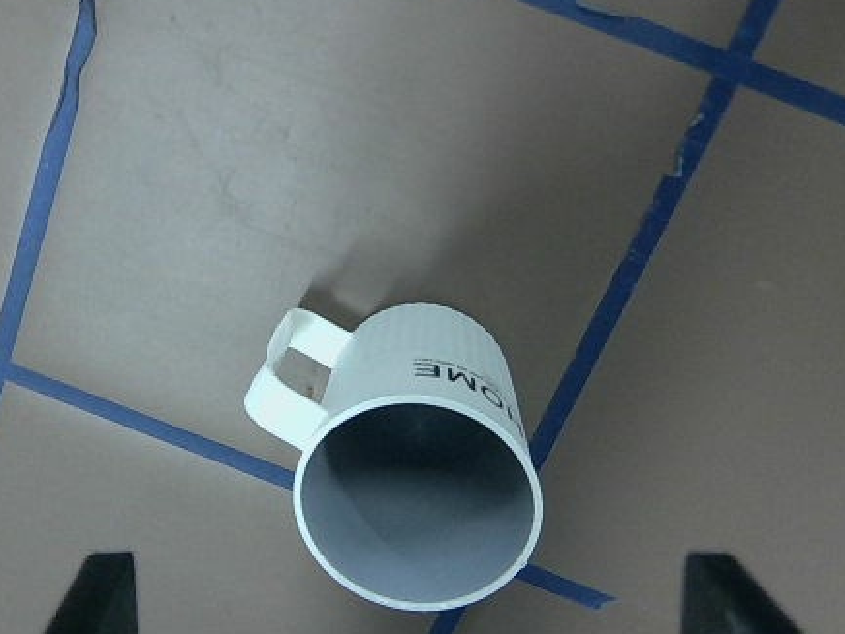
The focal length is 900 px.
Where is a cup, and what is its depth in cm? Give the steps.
Location: (454, 539)
Endpoints: (360, 325), (437, 610)
Span in pixels = sqrt((437 - 360)^2 + (610 - 325)^2) = 295 px
Physical span ≈ 11.2 cm
Depth = focal length * physical span / span in pixels = 900 * 11.2 / 295 = 34.2 cm
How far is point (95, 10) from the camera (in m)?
0.348
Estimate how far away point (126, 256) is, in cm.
37.9
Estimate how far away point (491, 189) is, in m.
0.350
